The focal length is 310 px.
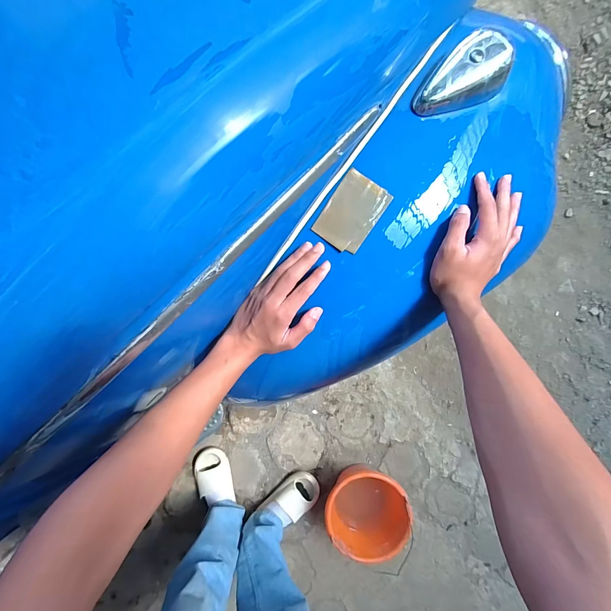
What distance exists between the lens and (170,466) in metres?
0.296

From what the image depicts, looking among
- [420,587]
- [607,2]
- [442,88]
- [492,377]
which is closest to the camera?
[492,377]

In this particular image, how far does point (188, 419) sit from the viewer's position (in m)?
0.319

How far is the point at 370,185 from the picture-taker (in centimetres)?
37.7

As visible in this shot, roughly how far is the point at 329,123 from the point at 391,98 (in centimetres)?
12.9

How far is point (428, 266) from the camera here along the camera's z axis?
1.294 ft

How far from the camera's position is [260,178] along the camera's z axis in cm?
27.7

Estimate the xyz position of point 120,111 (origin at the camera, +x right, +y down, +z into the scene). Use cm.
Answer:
(-13.4, -14.1, 22.5)

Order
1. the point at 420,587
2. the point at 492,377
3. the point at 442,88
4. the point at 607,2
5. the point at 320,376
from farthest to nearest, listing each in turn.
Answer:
1. the point at 607,2
2. the point at 420,587
3. the point at 320,376
4. the point at 442,88
5. the point at 492,377

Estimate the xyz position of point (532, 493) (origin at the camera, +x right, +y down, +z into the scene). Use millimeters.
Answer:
(149, 123, 202)

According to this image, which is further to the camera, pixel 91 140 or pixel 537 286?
pixel 537 286

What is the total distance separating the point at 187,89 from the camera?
23.8 cm

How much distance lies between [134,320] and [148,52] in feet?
0.695

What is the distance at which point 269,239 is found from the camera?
0.357 metres

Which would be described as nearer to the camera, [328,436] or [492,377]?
[492,377]

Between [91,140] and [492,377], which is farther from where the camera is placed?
[492,377]

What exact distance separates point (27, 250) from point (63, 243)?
0.022 metres

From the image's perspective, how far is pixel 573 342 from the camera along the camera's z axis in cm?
108.4

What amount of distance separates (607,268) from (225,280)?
4.533 feet

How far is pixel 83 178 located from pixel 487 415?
1.181 feet

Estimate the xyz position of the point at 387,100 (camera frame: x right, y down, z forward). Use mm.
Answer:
(98, -243, 367)

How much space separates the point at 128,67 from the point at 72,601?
0.365 meters

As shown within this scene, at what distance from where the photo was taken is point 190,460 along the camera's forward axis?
104.3 centimetres
